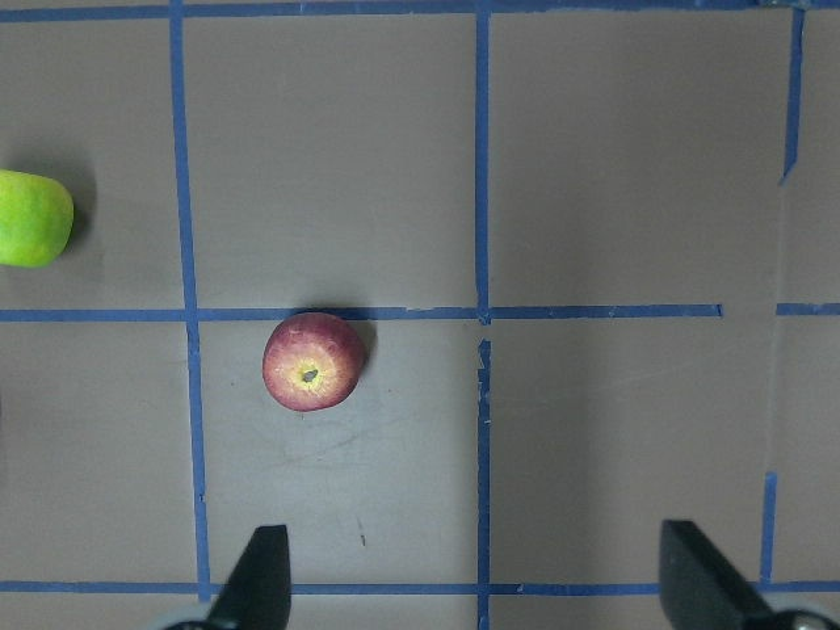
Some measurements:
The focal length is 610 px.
Determine the physical width of the red apple at pixel (311, 364). [cm] Number only.
Answer: 7.5
What is the distance between the camera and the green apple at pixel (28, 219)? [cm] Number only.
Answer: 44.0
Please report the distance between the lens and the red apple at pixel (311, 364). [cm] Number only.
Answer: 44.5
If I drew a straight line from the green apple at pixel (28, 219) to the red apple at pixel (311, 364), how long would it be? [cm] Number only.
Answer: 22.8
